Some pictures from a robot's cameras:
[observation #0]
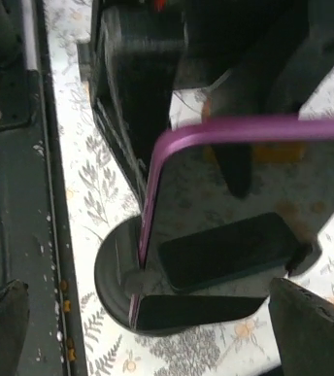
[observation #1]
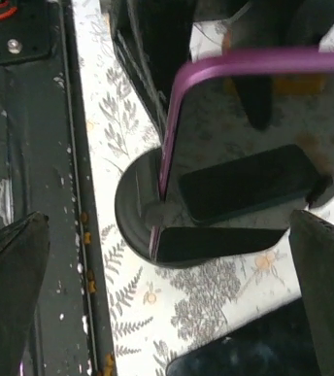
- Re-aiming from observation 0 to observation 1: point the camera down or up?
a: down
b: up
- a
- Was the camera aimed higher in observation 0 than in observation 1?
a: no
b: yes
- b
